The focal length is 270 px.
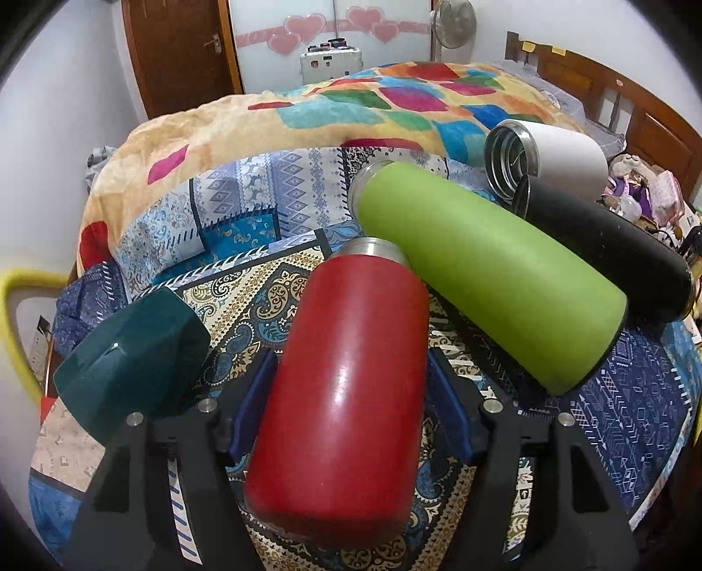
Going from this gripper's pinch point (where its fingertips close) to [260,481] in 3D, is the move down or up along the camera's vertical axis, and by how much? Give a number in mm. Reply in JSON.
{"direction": "down", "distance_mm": 24}

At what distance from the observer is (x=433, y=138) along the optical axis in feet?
1.45

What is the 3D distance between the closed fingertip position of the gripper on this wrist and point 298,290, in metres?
0.07

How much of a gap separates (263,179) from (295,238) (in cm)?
16.8

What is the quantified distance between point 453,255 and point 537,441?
91mm

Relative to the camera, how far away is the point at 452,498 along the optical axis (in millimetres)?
89

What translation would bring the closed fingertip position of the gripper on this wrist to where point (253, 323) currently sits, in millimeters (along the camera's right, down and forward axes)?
(-62, -9, 32)

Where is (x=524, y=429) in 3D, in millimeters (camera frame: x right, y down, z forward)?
(53, 45, 61)

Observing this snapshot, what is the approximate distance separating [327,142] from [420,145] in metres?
0.17

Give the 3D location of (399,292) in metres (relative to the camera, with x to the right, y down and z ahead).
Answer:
(0.018, 0.004, 0.104)

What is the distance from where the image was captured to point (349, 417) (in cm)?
7.2

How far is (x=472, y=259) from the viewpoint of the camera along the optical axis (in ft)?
0.38

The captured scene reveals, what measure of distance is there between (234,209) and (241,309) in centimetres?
20.6

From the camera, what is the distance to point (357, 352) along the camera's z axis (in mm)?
86

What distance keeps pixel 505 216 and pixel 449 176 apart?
38.3 cm

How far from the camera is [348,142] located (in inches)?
14.66

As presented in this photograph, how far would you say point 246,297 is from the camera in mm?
177

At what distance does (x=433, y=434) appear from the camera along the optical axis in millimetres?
111

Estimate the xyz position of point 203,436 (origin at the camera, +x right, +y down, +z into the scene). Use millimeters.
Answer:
(-41, 43, 58)

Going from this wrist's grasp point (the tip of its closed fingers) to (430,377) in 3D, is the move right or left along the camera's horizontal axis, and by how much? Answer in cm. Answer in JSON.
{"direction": "right", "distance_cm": 3.2}

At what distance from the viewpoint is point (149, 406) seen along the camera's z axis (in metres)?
0.09

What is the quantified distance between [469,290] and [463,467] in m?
0.09

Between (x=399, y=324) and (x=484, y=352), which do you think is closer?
(x=399, y=324)

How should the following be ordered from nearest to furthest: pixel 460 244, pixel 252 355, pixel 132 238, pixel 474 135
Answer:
pixel 460 244 → pixel 252 355 → pixel 132 238 → pixel 474 135

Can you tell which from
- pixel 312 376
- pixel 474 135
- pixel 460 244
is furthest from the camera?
pixel 474 135

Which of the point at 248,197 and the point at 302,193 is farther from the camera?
the point at 302,193

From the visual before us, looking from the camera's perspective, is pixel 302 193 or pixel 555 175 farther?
pixel 302 193
